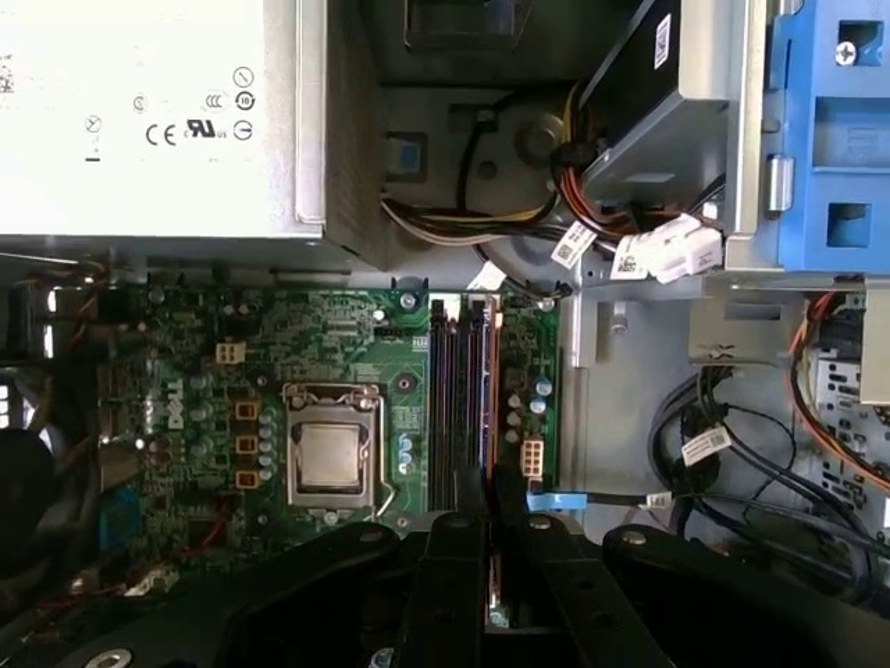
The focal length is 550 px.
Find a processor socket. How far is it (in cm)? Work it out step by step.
Location: (335, 420)
Edges: (333, 384), (333, 508)
Size in pixels = 508 - 384 = 124 px
Real size: about 6.6 cm
Depth = focal length * real size / size in pixels = 550 * 6.6 / 124 = 29.3 cm
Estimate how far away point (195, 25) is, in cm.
14.1
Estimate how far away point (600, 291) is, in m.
0.27
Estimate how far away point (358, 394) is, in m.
0.29
